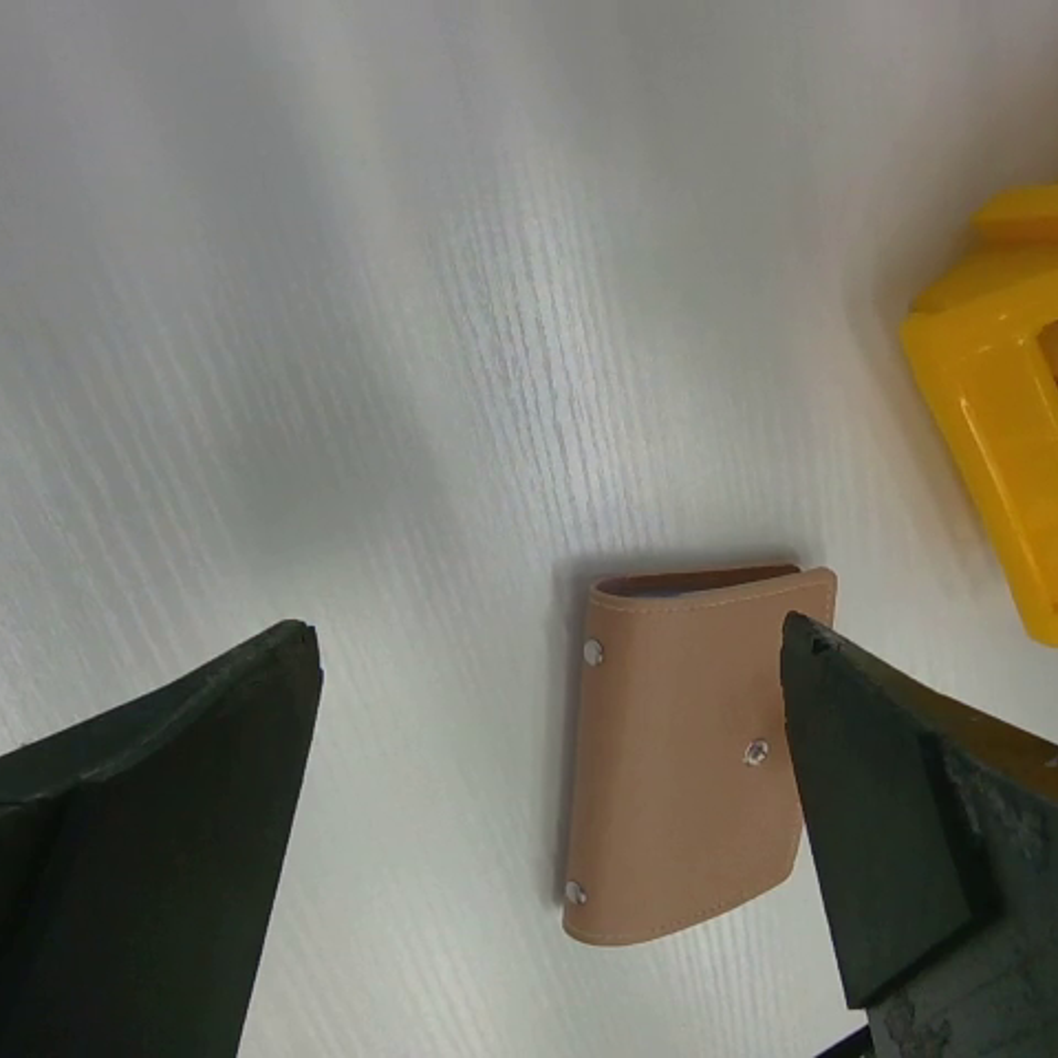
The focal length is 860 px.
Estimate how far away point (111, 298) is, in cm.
16.9
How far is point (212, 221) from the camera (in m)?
0.17
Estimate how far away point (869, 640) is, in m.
0.27
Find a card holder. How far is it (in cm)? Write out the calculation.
Location: (688, 816)
Edges: (685, 927), (713, 569)
Span in the image = √((713 - 685)² + (927 - 569)²) = 359 px
True span ≈ 10.5 cm
Distance = focal length · true span / span in the image = 860 · 10.5 / 359 = 25.2 cm
